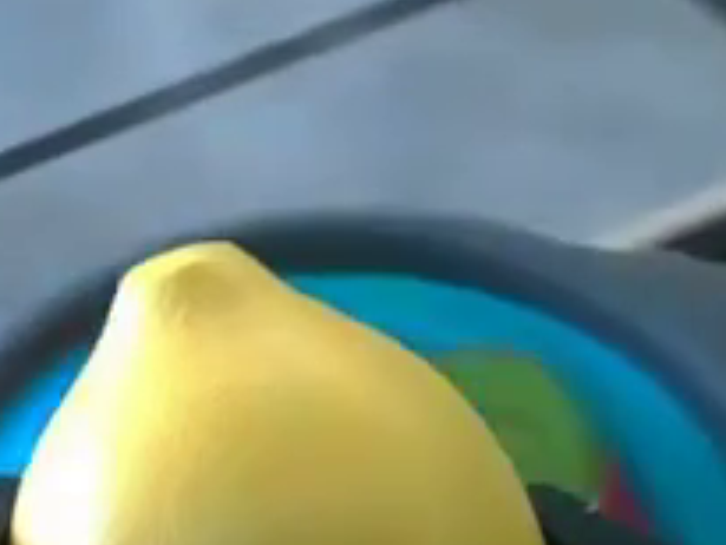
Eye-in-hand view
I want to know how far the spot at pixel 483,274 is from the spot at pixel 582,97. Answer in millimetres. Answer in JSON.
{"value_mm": 1792}
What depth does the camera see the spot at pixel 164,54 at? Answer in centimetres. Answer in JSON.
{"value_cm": 215.6}
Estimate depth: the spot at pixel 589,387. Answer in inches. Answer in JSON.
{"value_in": 11.1}
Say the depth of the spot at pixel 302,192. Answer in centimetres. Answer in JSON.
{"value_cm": 189.3}
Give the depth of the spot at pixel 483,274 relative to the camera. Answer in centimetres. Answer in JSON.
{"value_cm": 28.8}
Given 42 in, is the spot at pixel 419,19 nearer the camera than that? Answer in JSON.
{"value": false}
